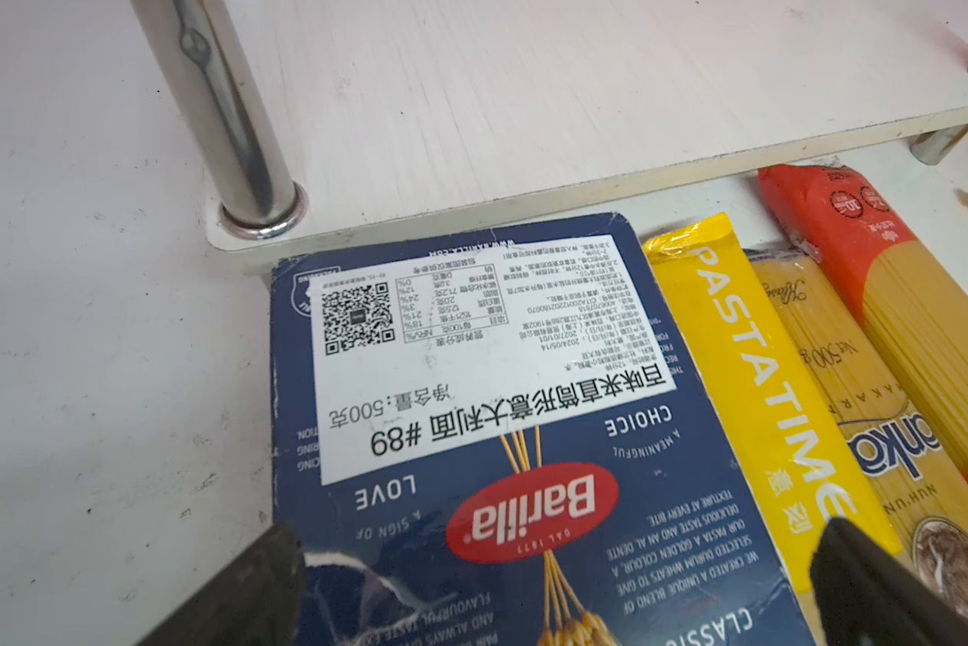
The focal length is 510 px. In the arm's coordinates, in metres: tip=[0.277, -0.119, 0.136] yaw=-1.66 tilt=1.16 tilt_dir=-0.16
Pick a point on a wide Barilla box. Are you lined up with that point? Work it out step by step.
Wide Barilla box: pixel (513, 495)
Spot straight below the gripper: (518, 601)
Offset right in the image ≈ -0.003 m
Offset up in the image ≈ 0.024 m
Image right, in the arm's axes = (cos(yaw), sin(yaw)) = (cos(-1.66), sin(-1.66)) = (-0.089, -0.996)
Image up, in the arm's axes = (-sin(yaw), cos(yaw)) = (0.996, -0.089)
Move = offset right × image right + offset up × image up = -0.003 × (-0.089, -0.996) + 0.024 × (0.996, -0.089) = (0.024, 0.001) m
Target = tip + move = (0.277, -0.119) + (0.024, 0.001) = (0.301, -0.118) m
Length of the move = √(0.024² + 0.001²) = 0.024 m
Lined up (within 0.02 m)? 0.024 ≥ 0.02, so no
